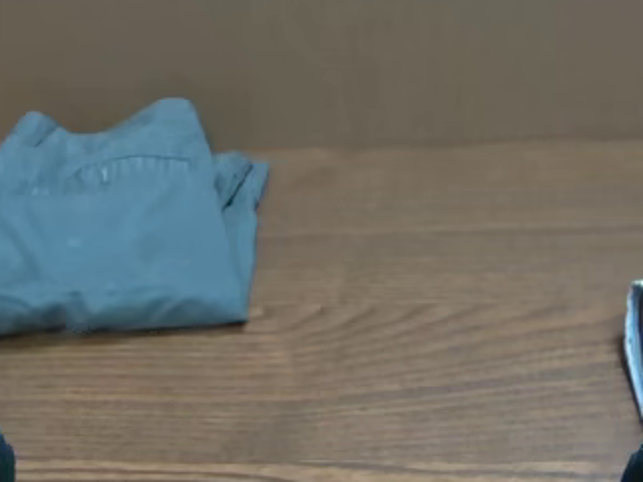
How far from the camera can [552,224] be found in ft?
1.53

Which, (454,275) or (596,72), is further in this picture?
(596,72)

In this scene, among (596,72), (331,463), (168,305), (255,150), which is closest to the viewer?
(331,463)

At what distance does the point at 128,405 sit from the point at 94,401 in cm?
2.0

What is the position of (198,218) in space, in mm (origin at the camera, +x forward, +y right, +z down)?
(441, -84, -16)

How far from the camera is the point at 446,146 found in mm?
599

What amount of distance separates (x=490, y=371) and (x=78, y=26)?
1.490 feet

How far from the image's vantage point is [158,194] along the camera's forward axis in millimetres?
462

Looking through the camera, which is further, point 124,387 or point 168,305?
point 168,305

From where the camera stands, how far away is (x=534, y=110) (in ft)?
1.89

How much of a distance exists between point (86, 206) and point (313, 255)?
0.17m

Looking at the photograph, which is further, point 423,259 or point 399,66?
point 399,66

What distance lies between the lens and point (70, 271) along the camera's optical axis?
0.40 metres

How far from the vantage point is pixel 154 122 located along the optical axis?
538mm

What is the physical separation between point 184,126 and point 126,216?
0.389 ft

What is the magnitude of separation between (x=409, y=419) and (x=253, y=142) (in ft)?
1.19

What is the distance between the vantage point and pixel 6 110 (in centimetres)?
61.7

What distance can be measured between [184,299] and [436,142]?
315 mm

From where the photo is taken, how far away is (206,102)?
59.4 centimetres

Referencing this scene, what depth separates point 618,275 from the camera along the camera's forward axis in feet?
1.34

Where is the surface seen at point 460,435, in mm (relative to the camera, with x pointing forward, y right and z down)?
(308, 66, 92)

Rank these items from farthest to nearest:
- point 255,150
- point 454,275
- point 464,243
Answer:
point 255,150 > point 464,243 > point 454,275

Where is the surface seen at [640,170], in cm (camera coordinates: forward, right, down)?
(52.7, 26.1, -5.8)
